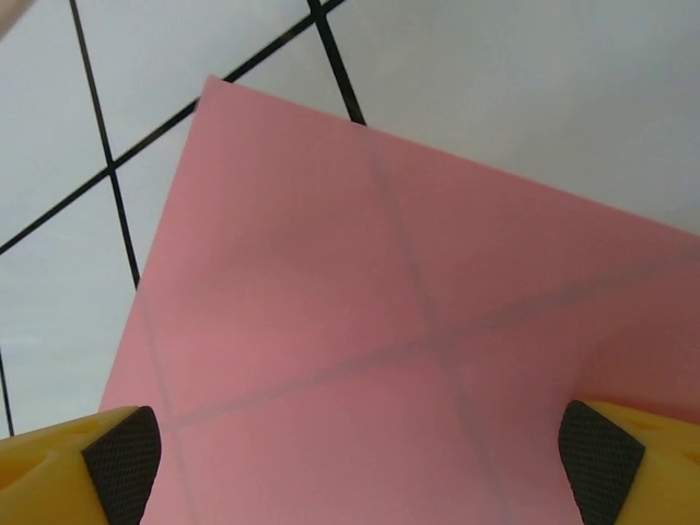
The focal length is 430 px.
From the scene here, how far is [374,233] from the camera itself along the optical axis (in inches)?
4.63

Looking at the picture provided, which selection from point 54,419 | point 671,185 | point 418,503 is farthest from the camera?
point 54,419

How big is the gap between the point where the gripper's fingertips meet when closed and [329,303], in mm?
39

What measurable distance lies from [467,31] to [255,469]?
0.137 meters

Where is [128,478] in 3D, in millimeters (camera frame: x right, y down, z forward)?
(-43, 41, 83)

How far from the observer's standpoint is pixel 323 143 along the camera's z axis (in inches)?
4.94

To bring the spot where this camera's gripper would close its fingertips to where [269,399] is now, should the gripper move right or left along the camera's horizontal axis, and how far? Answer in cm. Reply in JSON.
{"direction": "left", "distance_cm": 2.6}

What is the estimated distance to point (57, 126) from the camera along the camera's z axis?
0.604ft

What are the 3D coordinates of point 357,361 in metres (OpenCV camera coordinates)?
(0.002, 0.026, 0.118)

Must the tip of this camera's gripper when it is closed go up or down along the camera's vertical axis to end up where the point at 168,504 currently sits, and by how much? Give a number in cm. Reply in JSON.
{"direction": "down", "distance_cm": 4.8}

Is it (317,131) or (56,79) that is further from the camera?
(56,79)

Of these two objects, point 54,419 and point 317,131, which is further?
point 54,419

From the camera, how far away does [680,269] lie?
0.286 feet

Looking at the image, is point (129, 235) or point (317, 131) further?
point (129, 235)

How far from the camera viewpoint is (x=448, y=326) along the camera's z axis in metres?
0.108

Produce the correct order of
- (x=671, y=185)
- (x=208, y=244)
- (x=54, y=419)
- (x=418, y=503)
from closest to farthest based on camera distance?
1. (x=671, y=185)
2. (x=418, y=503)
3. (x=208, y=244)
4. (x=54, y=419)

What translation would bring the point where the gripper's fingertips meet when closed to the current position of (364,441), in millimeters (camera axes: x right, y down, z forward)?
(2, 13, 23)

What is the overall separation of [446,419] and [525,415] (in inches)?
0.73

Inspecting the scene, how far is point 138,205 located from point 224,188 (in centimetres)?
4.2

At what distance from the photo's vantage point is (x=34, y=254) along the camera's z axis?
0.621 ft

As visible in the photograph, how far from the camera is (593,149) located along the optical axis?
9.5cm

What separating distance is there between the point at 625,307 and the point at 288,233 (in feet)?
0.290

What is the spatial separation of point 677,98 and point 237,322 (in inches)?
4.94

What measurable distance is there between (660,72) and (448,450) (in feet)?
0.317

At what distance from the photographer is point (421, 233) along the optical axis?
0.366 ft

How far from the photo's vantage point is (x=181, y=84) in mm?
152

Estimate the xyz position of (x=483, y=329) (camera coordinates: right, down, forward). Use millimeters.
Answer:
(32, 15, 104)
